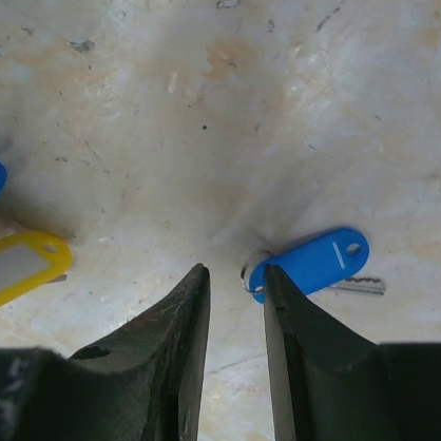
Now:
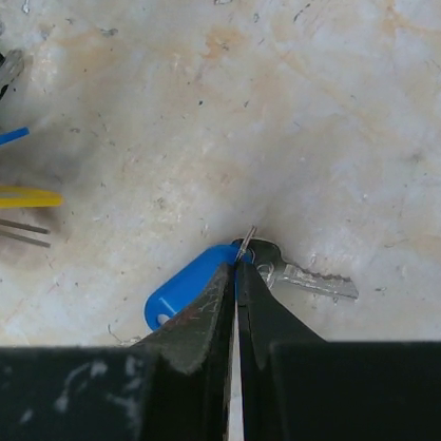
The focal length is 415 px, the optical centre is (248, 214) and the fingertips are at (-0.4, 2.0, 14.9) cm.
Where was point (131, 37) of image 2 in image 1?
[112, 51]
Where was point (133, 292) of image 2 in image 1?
[147, 296]
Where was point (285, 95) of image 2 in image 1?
[301, 117]
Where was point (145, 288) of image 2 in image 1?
[157, 293]
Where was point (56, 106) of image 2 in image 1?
[34, 134]
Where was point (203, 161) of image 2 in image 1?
[210, 186]
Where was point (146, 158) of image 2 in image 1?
[147, 185]
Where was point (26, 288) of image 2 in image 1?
[42, 298]
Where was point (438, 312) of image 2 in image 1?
[426, 298]
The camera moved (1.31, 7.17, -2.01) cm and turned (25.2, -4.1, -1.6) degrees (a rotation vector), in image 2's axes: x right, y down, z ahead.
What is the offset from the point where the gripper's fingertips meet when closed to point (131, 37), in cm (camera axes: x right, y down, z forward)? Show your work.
Same point in image 1: (112, 51)
Lens distortion: small
With the camera's turn undone = (112, 51) rotated by (-25.2, 4.1, 1.6) degrees = (154, 240)
Shift in y = 240 − 37 = 203 px
Pixels from centre = 240 − 214 = 26 px
Depth = (focal length × move down − pixels from centre × move ahead) ÷ shift = (415 × 7.17 − 26 × (-2.01)) ÷ 203 = (2975.55 − (-52.26)) ÷ 203 = 3027.81 ÷ 203 = 14.9 cm
Right of the camera = (x − centre x) × depth ÷ focal length = (131 − 248) × 14.9 ÷ 415 = -4.2 cm
Down from the camera = (y − centre y) × depth ÷ focal length = (37 − 214) × 14.9 ÷ 415 = -6.4 cm
Offset = (right, down, depth) − fingertips = (-4.2, -6.4, 14.9) − (-0.4, 2.0, 14.9) = (-3.8, -8.4, 0.0) cm
Would closing now pinch that exact spot? no
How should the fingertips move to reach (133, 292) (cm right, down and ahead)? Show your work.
Same point in image 1: (147, 296)
Lens distortion: small
With the camera's turn undone = (147, 296) rotated by (-25.2, 4.1, 1.6) degrees = (155, 513)
Shift in y = 513 − 292 = 221 px
Pixels from centre = 513 − 214 = 299 px
Depth = (focal length × move down − pixels from centre × move ahead) ÷ shift = (415 × 7.17 − 299 × (-2.01)) ÷ 221 = (2975.55 − (-600.99)) ÷ 221 = 3576.54 ÷ 221 = 16.2 cm
Right of the camera = (x − centre x) × depth ÷ focal length = (133 − 248) × 16.2 ÷ 415 = -4.5 cm
Down from the camera = (y − centre y) × depth ÷ focal length = (292 − 214) × 16.2 ÷ 415 = 3.0 cm
Offset = (right, down, depth) − fingertips = (-4.5, 3.0, 16.2) − (-0.4, 2.0, 14.9) = (-4.1, 1.0, 1.3) cm
Would closing now pinch that exact spot? maybe
